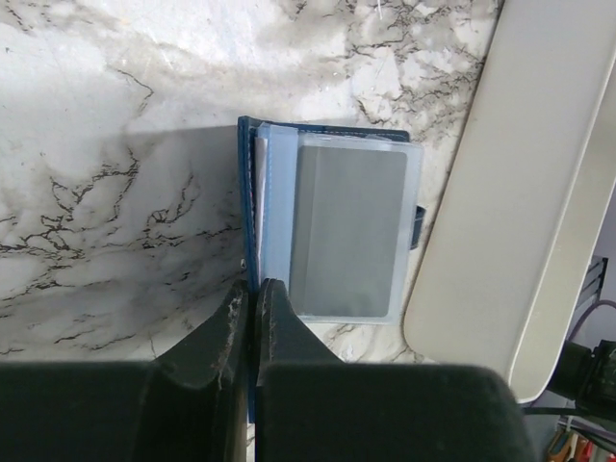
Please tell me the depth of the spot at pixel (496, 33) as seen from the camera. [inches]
~12.1 in

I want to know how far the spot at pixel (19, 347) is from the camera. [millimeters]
~135 mm

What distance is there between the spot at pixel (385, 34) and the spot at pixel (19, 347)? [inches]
~8.9 in

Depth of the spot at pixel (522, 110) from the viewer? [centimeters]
~28.2 cm

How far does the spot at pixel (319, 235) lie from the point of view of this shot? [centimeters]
~19.2 cm

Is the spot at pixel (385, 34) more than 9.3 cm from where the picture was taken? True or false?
True

